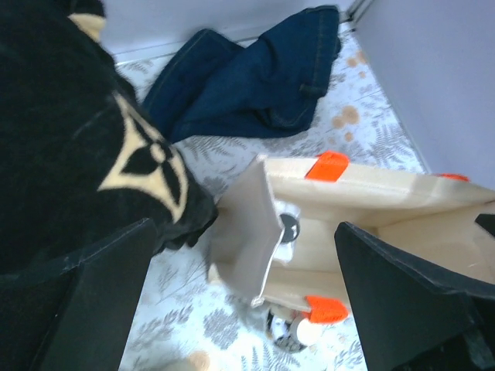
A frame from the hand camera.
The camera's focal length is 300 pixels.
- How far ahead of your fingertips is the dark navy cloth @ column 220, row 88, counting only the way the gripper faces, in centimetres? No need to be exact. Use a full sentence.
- Along where the gripper points, the separation between its tips and the dark navy cloth @ column 220, row 88 is 36 cm.
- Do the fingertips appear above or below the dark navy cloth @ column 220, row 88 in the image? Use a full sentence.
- In the image, the fingertips are below the dark navy cloth @ column 220, row 88.
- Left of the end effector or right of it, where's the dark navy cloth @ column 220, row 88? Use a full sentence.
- Horizontally, the dark navy cloth @ column 220, row 88 is offset from the gripper to the left.
